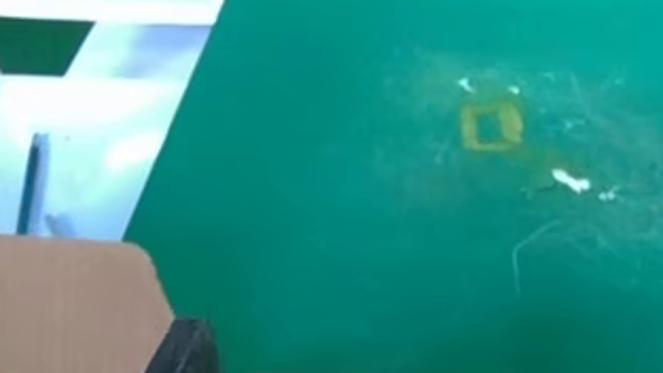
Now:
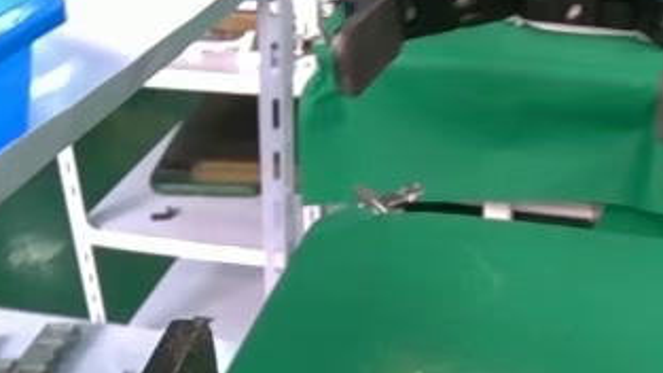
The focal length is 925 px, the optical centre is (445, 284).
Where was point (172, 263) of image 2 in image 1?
[88, 30]
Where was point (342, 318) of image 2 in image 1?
[337, 17]
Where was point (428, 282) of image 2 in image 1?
out of view
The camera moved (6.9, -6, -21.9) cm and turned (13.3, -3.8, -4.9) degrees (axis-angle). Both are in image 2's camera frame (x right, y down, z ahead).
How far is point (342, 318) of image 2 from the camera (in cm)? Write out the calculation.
Same point in image 1: (337, 17)
Lens distortion: small
Corrected for the turn = (337, 17) rotated by (-13.3, 3.8, 4.9) degrees = (415, 234)
Parallax in y = 234 - 318 = -84 px
Pixels from centre = 234 - 284 = -50 px
Depth = (focal length · move down - pixels from centre · move ahead) / parallax = (925 · (-6) - (-50) · (-21.9)) / (-84) = (-5550 - 1095) / (-84) = -6645 / (-84) = 79.1 cm
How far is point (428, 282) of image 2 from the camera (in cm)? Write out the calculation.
Same point in image 1: out of view, so can't triangulate
Depth by eye ≈ 82.8 cm
